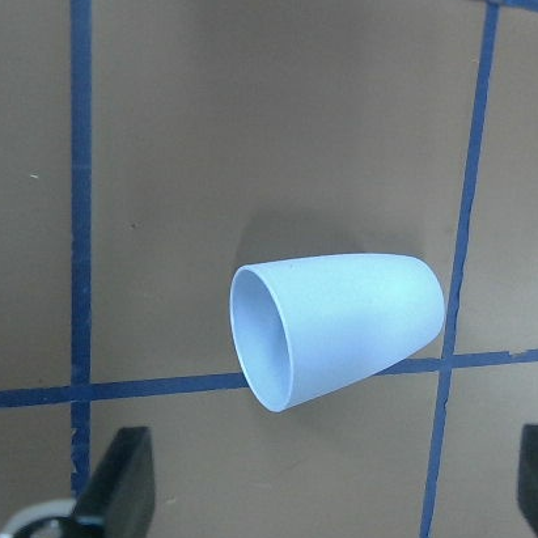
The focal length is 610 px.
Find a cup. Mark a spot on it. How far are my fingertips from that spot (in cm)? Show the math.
Where the fingertips would meet: at (334, 439), depth ≈ 15.9 cm
Cup: at (320, 322), depth ≈ 29.8 cm
Ahead = object depth - fingertip depth = 29.8 - 15.9 = 13.9 cm
Right of the fingertips ≈ 0.3 cm
Down from the fingertips ≈ -2.3 cm
Distance = √(ahead² + right² + down²) = √(13.9² + 0.3² + (-2.3)²) = 14.1 cm
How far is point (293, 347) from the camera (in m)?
0.289
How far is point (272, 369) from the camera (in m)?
0.336
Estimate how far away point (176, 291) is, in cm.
34.2
